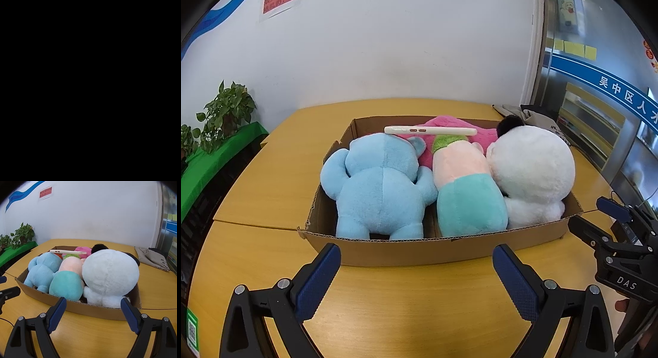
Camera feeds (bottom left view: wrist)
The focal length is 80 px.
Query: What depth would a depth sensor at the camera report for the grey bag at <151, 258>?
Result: Approximately 51.2 centimeters.
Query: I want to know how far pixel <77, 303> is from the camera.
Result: Approximately 18.6 centimeters.
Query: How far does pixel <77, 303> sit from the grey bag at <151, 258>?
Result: Approximately 63.2 centimeters.
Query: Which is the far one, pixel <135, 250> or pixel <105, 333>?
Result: Pixel <135, 250>.
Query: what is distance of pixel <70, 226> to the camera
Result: Approximately 89.7 centimeters.
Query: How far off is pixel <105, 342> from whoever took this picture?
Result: Approximately 16.3 centimeters.
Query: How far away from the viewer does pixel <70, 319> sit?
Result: Approximately 22.1 centimeters.
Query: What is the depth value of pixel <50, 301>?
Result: Approximately 22.4 centimeters.
